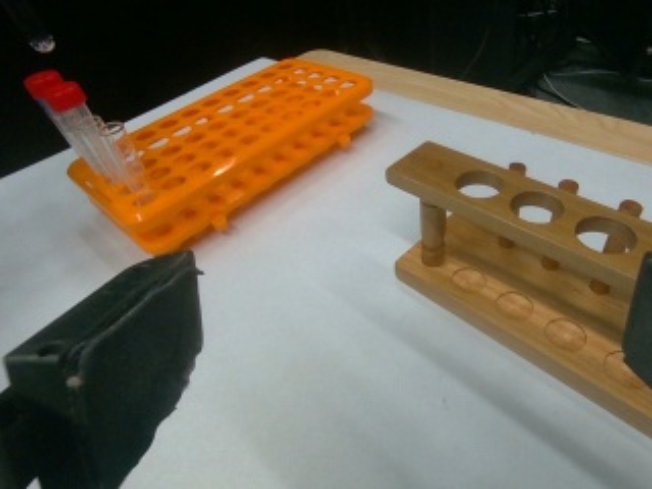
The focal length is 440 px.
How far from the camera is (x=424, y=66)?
1513 mm

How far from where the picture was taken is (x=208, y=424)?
236 mm

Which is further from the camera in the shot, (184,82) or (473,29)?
(473,29)

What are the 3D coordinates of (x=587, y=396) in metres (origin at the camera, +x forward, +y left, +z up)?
(0.204, -0.127, -0.074)

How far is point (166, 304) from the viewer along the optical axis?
0.076 metres

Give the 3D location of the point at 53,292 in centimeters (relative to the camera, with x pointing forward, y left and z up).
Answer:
(33.7, 19.5, -3.4)

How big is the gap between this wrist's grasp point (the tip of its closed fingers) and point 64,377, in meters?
0.075

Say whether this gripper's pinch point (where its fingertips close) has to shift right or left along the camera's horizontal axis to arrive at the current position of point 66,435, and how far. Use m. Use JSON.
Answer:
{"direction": "left", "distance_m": 0.052}

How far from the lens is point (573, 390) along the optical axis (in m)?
0.208

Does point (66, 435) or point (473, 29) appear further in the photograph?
point (473, 29)

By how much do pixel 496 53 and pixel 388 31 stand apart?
1.241 feet

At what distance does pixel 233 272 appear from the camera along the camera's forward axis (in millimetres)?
317

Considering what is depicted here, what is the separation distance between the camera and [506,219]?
18.4 cm

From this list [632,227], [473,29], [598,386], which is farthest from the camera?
[473,29]

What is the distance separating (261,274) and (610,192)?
0.844 feet

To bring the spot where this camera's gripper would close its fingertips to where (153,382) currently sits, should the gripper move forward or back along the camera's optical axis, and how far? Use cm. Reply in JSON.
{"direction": "back", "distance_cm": 3.8}

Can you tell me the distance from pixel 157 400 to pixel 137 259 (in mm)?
295

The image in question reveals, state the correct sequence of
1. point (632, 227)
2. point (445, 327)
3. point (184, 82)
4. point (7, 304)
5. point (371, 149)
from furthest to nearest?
point (184, 82) > point (371, 149) > point (7, 304) > point (445, 327) > point (632, 227)

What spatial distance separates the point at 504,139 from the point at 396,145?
9.5cm

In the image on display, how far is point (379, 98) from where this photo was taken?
1.546 ft

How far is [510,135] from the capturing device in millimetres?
378

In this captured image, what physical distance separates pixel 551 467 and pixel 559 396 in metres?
0.035

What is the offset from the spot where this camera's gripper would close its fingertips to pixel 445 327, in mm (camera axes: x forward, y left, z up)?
(139, -50, -41)

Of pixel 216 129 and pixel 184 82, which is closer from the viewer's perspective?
pixel 216 129

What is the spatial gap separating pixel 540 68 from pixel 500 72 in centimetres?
34.9

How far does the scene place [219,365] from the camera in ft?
0.859

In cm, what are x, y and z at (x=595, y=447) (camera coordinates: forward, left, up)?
(18.8, -12.2, -9.2)
